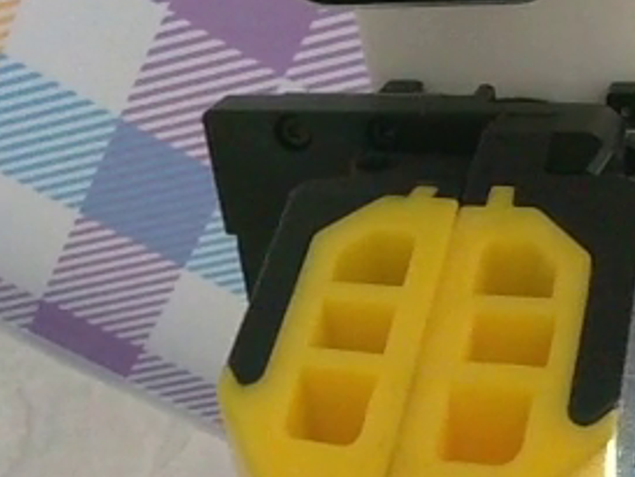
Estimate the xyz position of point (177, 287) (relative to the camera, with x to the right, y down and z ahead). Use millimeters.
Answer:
(-107, 39, 734)

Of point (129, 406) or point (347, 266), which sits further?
point (129, 406)

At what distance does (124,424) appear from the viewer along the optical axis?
26.27 inches

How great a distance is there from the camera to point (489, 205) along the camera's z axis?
4.93 inches

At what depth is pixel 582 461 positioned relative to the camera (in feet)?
0.313

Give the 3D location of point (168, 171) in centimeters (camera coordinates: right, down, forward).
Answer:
(-10.6, -4.8, 69.0)

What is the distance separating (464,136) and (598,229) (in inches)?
1.35

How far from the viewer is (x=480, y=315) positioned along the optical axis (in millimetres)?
113

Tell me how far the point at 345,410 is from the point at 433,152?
0.168 feet

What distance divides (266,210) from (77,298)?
2.036 feet

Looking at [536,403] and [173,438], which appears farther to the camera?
[173,438]

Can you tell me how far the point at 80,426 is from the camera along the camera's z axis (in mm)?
649

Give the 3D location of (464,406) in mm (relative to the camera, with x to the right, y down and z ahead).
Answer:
(17, 20, 106)

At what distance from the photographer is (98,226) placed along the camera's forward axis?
0.720 m

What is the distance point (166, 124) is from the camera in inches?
26.51

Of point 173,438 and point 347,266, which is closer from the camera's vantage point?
point 347,266

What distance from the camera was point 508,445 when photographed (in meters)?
0.105

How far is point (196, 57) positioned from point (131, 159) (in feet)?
0.311

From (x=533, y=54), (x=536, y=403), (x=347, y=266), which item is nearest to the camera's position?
(x=536, y=403)

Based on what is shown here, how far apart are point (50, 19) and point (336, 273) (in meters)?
0.578

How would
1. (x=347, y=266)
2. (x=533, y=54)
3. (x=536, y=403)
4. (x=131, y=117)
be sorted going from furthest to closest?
(x=131, y=117) > (x=533, y=54) > (x=347, y=266) > (x=536, y=403)

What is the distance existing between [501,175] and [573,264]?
20 mm

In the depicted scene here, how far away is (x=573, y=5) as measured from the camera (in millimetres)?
142
